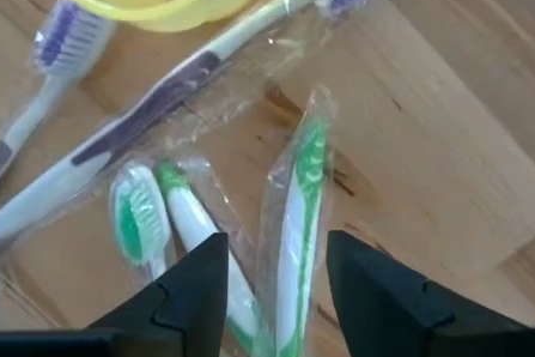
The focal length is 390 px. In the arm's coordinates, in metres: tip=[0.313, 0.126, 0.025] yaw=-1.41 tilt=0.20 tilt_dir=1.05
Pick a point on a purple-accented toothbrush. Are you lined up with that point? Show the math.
Purple-accented toothbrush: pixel (156, 114)
Where the gripper would land: (290, 215)
Offset right in the image ≈ -0.046 m
Offset up in the image ≈ 0.034 m
Image right, in the arm's axes = (cos(yaw), sin(yaw)) = (cos(-1.41), sin(-1.41)) = (0.160, -0.987)
Image up, in the arm's axes = (-sin(yaw), cos(yaw)) = (0.987, 0.160)
Move = offset right × image right + offset up × image up = -0.046 × (0.160, -0.987) + 0.034 × (0.987, 0.160) = (0.026, 0.051) m
New position = tip + move = (0.313, 0.126) + (0.026, 0.051) = (0.339, 0.177) m
Distance to move = √(0.026² + 0.051²) = 0.057 m
Lined up (within 0.02 m)? 0.057 ≥ 0.02, so no
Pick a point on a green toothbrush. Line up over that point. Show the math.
Green toothbrush: pixel (302, 222)
Where the gripper would land: (290, 215)
Offset right in the image ≈ 0.004 m
Offset up in the image ≈ -0.002 m
Image right, in the arm's axes = (cos(yaw), sin(yaw)) = (cos(-1.41), sin(-1.41)) = (0.160, -0.987)
Image up, in the arm's axes = (-sin(yaw), cos(yaw)) = (0.987, 0.160)
Move = offset right × image right + offset up × image up = 0.004 × (0.160, -0.987) + (-0.002) × (0.987, 0.160) = (-0.001, -0.004) m
New position = tip + move = (0.313, 0.126) + (-0.001, -0.004) = (0.312, 0.122) m
Distance to move = √((-0.001)² + (-0.004)²) = 0.004 m
Already lined up (within 0.02 m)? 0.004 < 0.02, so yes
